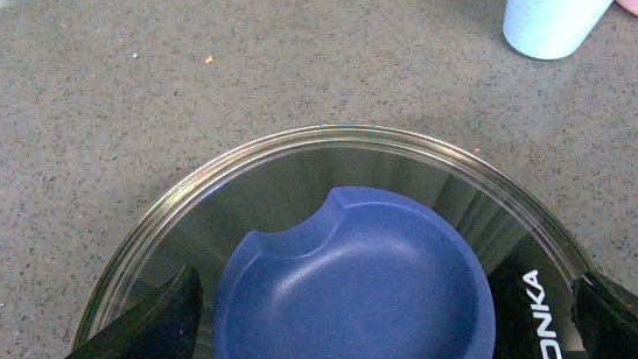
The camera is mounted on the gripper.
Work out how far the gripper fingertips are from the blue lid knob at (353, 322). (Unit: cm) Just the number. 1.0
